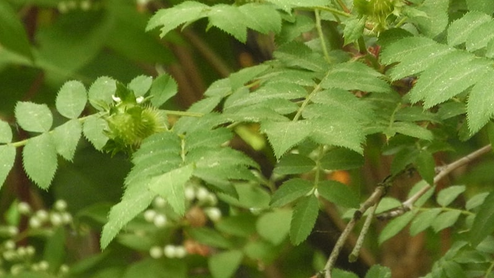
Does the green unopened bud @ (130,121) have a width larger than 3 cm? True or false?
False
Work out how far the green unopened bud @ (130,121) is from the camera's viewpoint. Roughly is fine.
About 40 cm
